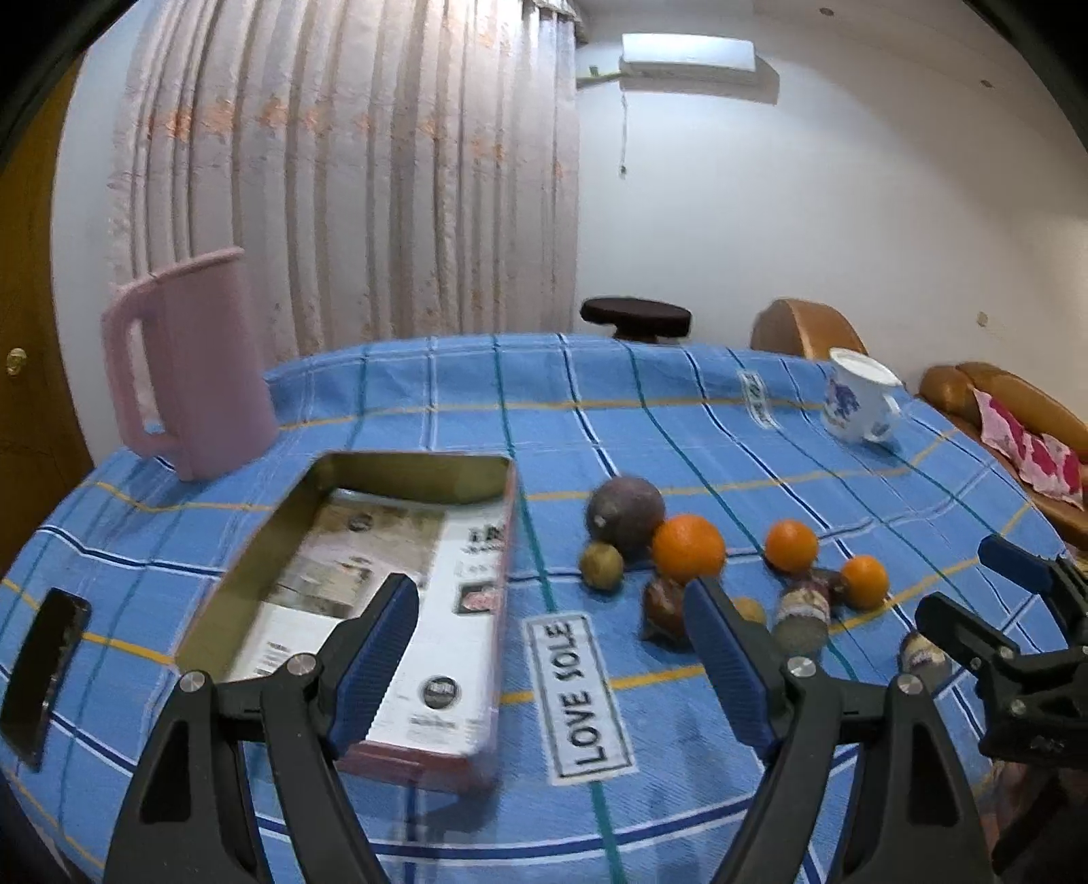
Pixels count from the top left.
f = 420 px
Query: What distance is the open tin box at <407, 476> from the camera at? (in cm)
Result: ~28.7 centimetres
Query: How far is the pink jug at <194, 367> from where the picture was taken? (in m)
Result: ~0.272 metres
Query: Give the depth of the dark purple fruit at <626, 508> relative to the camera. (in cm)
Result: ~24.1 centimetres
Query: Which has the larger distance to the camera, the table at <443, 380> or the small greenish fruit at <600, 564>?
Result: The table
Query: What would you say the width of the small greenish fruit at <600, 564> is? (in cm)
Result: ~2.7 centimetres
